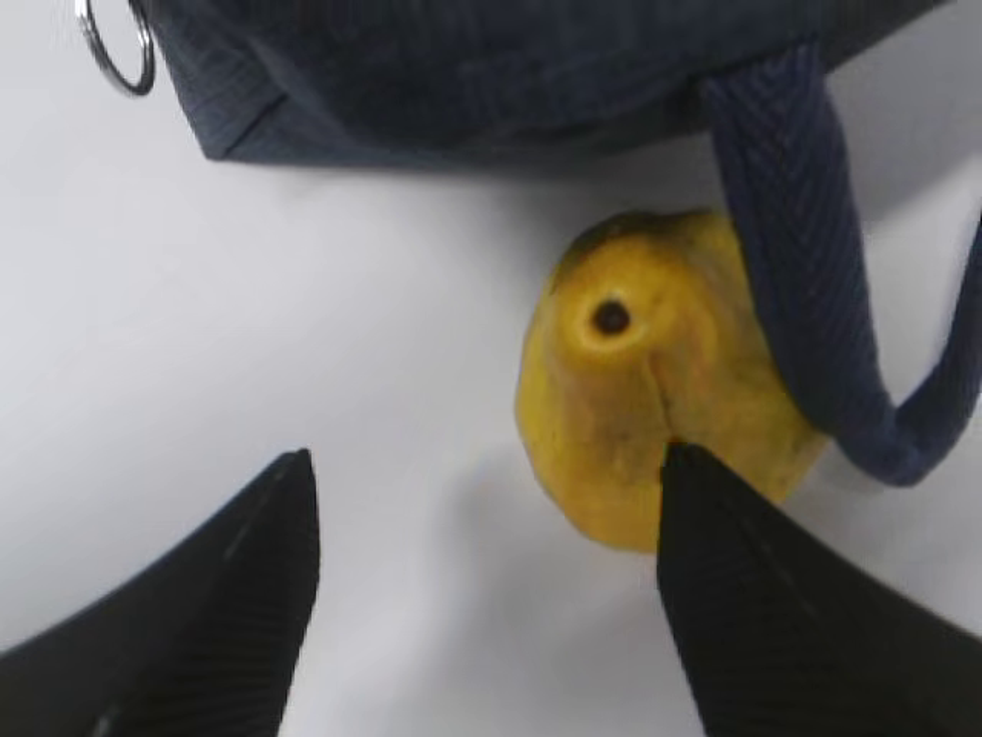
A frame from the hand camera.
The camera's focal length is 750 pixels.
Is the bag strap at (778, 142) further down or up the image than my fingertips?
Up

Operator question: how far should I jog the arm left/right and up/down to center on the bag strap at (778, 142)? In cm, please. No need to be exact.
4 cm to the right, 5 cm up

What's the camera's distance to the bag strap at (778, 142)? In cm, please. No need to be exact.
Around 10 cm

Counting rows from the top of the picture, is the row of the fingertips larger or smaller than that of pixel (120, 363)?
Larger

